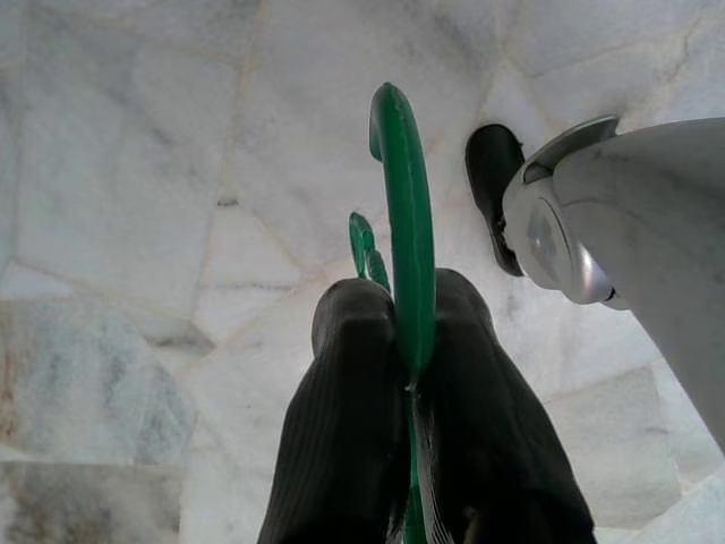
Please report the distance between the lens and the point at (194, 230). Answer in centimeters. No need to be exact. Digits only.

68

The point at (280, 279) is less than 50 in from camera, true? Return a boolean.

true

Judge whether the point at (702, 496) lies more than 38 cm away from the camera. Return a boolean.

true

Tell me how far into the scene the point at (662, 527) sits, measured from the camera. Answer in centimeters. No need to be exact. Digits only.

71

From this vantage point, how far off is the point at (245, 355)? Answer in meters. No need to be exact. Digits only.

0.73

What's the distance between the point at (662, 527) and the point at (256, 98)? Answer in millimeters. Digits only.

882

